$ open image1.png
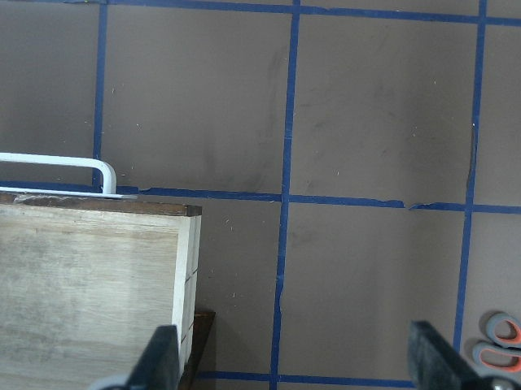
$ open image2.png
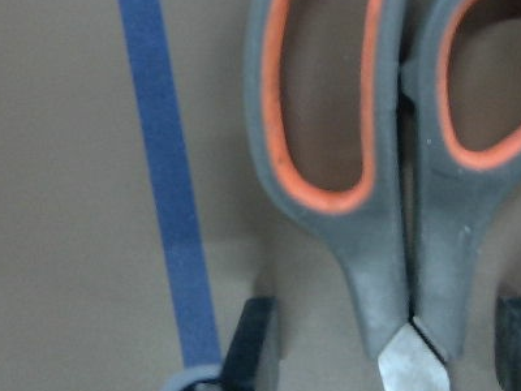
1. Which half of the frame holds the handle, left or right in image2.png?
right
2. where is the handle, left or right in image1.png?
left
